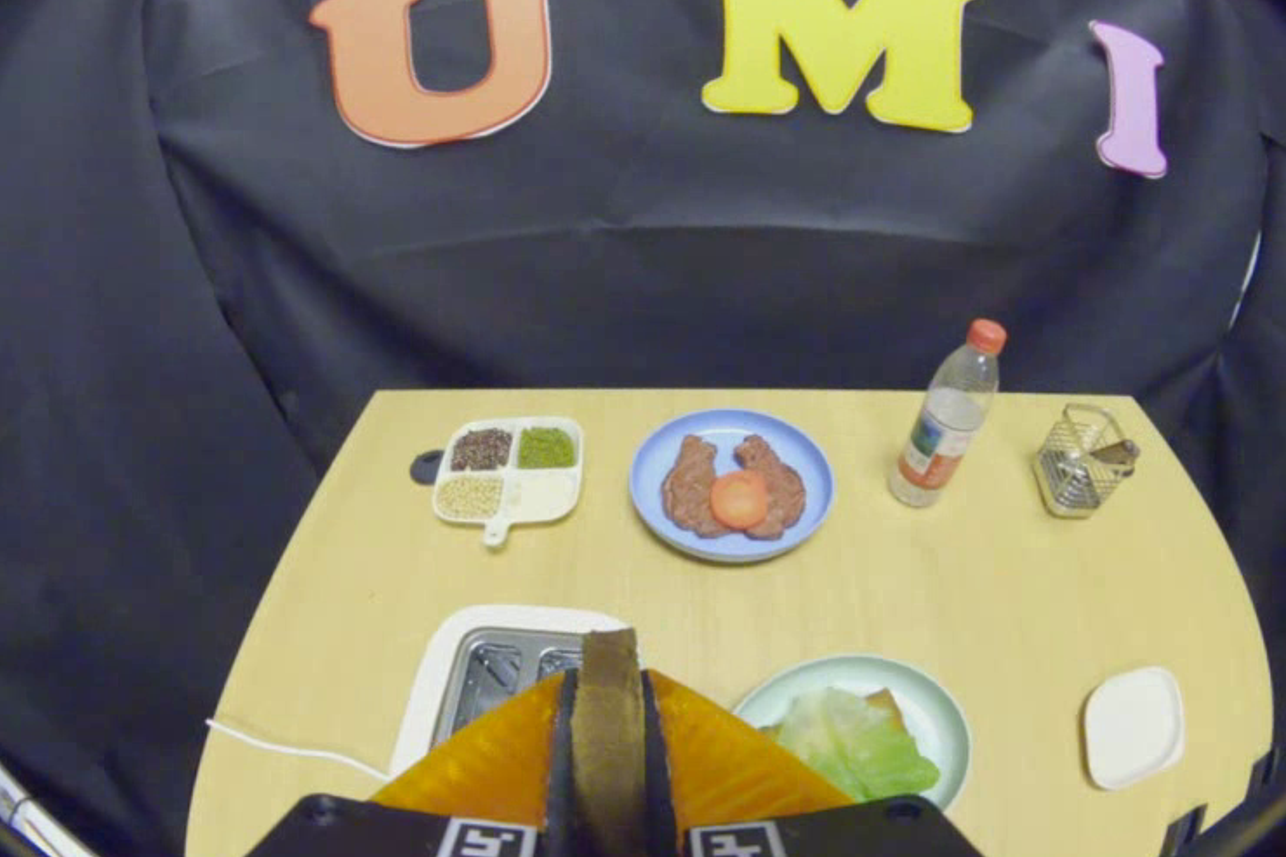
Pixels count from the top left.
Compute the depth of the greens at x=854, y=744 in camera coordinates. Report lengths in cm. Estimated at 32.3 centimetres.
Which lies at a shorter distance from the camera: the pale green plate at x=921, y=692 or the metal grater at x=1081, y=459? Closer: the pale green plate
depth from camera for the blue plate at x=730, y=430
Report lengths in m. Close to 0.627 metres.
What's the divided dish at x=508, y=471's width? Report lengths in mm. Just about 163 millimetres.
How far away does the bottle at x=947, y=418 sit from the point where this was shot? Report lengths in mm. Somewhere near 452 millimetres.
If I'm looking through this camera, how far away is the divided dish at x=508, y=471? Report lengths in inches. The depth is 23.2 inches.
